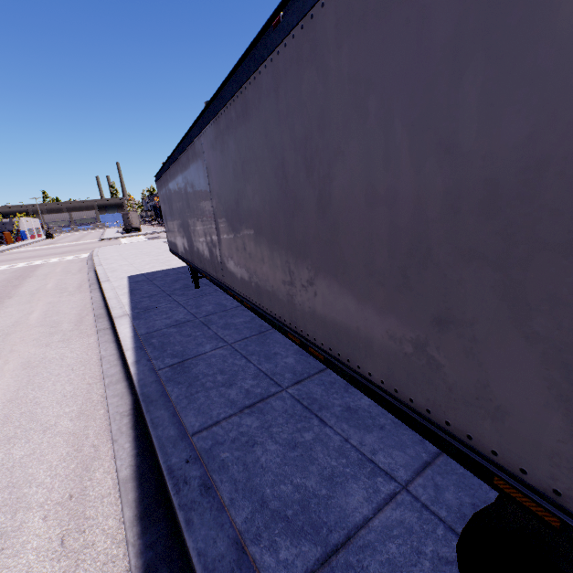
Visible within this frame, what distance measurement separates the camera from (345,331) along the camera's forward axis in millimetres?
2306

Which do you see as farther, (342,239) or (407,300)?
(342,239)

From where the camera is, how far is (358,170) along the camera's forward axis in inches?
71.8

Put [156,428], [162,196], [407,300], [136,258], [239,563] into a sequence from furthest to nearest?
[136,258] > [162,196] > [156,428] > [239,563] > [407,300]

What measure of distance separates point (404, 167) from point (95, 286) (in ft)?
44.0

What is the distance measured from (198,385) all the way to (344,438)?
2.16 meters

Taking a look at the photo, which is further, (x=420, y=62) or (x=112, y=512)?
(x=112, y=512)

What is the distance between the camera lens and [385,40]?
58.2 inches

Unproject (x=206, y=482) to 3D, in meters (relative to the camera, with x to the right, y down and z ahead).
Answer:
(-0.72, 1.74, 2.59)

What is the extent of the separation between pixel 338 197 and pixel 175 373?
12.3 ft

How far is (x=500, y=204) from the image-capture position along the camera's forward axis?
1.19 metres

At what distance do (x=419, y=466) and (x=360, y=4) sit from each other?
3340mm

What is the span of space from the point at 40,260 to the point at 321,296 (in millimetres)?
29668

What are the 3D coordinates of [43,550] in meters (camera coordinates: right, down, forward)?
(-2.05, 2.22, 2.44)

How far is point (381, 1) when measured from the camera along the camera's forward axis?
145cm

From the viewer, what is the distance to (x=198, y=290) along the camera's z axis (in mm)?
9055

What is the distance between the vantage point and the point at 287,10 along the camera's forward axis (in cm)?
216

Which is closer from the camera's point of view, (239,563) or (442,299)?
(442,299)

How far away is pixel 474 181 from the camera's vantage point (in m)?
1.25

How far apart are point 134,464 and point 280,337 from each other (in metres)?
2.83

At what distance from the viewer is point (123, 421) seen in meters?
3.80

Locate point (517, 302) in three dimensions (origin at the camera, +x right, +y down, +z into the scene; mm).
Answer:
(947, 64, 1207)

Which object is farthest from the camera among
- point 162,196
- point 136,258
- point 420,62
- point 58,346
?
point 136,258
